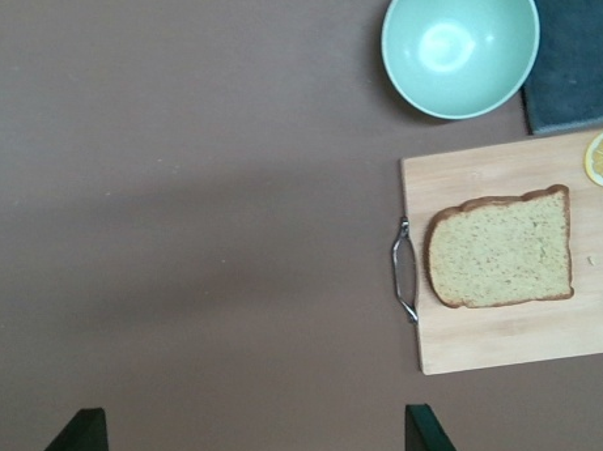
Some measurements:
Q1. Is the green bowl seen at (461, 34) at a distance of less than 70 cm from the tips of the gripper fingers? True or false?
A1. true

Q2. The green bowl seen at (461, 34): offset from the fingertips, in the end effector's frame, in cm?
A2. right by 17, up by 20, forward by 33

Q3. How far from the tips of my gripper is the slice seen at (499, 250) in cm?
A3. 40

